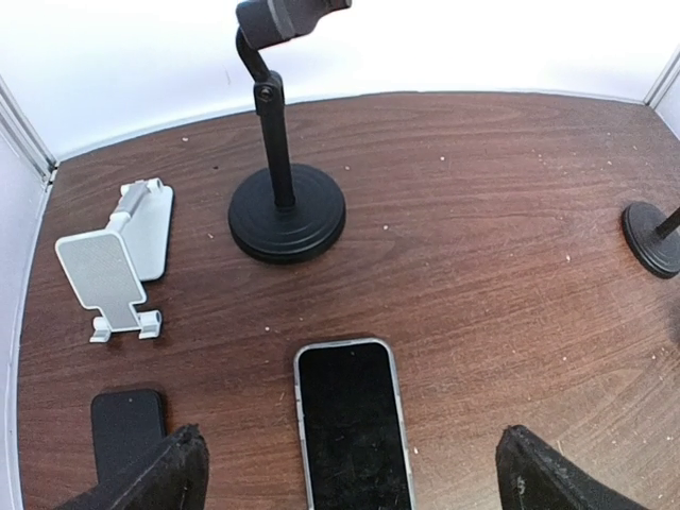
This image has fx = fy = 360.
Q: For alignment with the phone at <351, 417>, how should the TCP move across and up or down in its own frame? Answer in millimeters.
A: left: 1, then down: 114
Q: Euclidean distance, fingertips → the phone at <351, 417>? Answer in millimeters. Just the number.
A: 161
